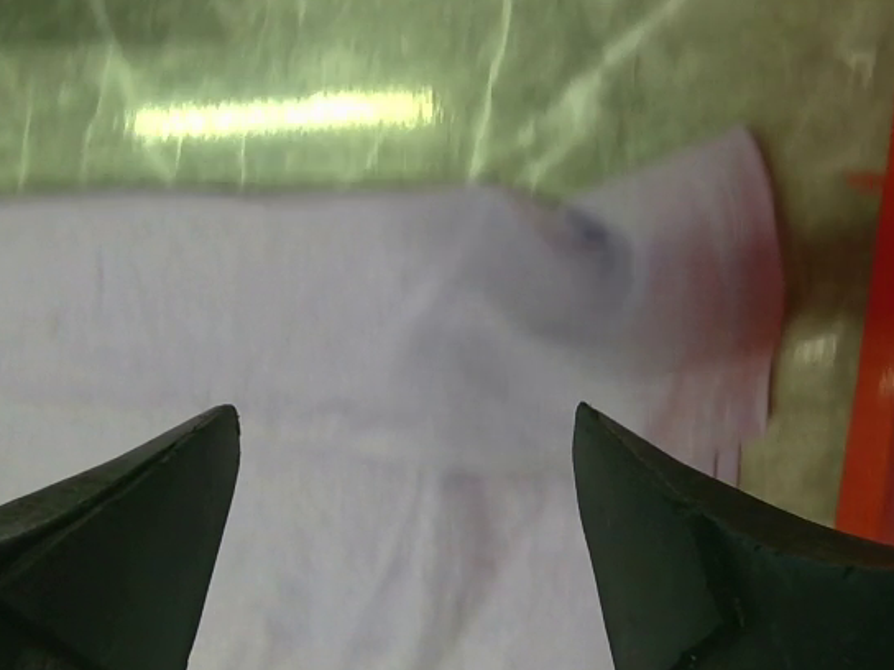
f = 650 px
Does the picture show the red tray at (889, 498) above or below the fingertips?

below

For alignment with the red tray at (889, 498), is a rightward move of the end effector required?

yes

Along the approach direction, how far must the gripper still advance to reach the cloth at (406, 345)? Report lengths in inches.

roughly 2.5 inches

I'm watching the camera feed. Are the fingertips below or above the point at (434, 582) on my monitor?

above

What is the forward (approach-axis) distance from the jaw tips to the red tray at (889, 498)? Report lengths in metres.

roughly 0.012 metres

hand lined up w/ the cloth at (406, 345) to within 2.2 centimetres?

no

